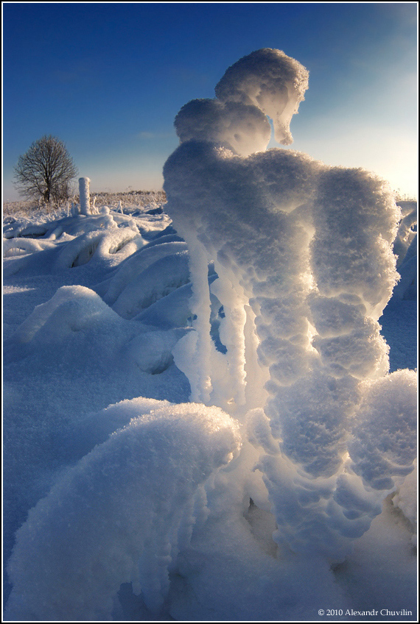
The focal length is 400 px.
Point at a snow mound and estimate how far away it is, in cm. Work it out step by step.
Location: (119, 516)
Endpoints: (20, 617), (221, 412)
Size in the image = √((221 - 20)² + (617 - 412)²) = 287 px
Actual size ≈ 46.5 cm
Depth = focal length · actual size / size in the image = 400 · 46.5 / 287 = 64.8 cm
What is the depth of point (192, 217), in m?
0.74
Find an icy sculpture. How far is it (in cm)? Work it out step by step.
Location: (292, 307)
Endpoints: (237, 64), (344, 553)
Size in the image = √((344 - 237)² + (553 - 64)²) = 501 px
Actual size ≈ 83.8 cm
Depth = focal length · actual size / size in the image = 400 · 83.8 / 501 = 66.9 cm
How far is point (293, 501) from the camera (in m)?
0.68
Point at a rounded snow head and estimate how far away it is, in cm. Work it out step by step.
Location: (267, 87)
Endpoints: (232, 65), (298, 107)
Size in the image = √((298 - 232)² + (107 - 65)²) = 78 px
Actual size ≈ 14.3 cm
Depth = focal length · actual size / size in the image = 400 · 14.3 / 78 = 73.3 cm
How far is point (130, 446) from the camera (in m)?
0.69
